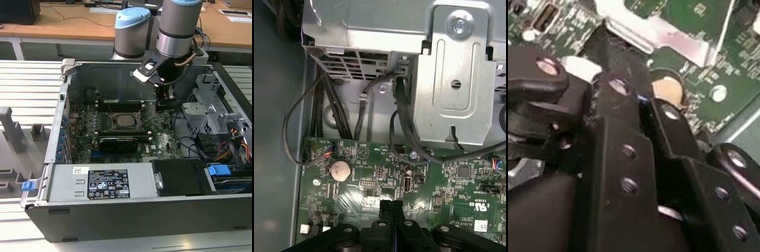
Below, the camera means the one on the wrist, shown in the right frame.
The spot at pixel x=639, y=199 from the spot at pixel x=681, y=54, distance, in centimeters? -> It comes to 13.2 cm.
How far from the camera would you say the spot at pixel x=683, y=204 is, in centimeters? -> Looks like 9.8 cm.
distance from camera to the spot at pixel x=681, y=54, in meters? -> The camera is 0.207 m from the spot at pixel x=681, y=54.
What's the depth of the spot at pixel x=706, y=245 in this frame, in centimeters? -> I'd estimate 8.6 cm.
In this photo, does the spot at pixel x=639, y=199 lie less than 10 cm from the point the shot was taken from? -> Yes
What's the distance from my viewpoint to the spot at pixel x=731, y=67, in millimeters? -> About 220 mm.
